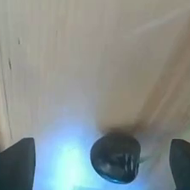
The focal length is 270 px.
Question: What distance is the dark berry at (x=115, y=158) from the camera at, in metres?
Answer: About 0.124 m from the camera.

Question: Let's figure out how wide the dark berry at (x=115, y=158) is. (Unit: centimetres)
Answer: Approximately 2.4 cm.

